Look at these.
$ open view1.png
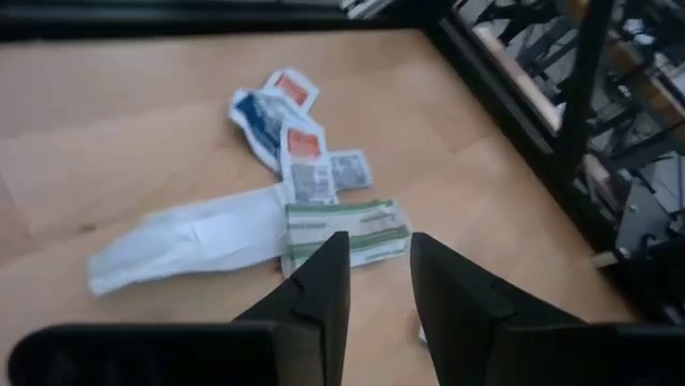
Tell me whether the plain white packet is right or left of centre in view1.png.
left
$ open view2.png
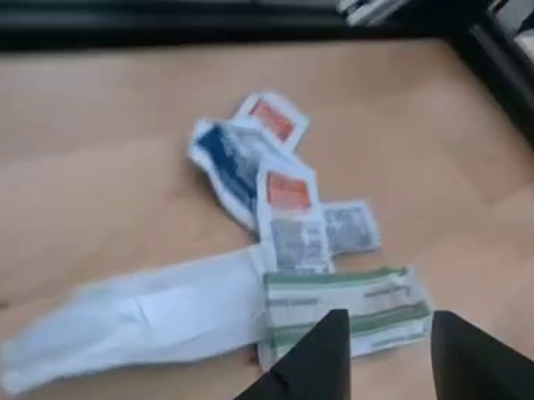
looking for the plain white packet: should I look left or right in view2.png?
left
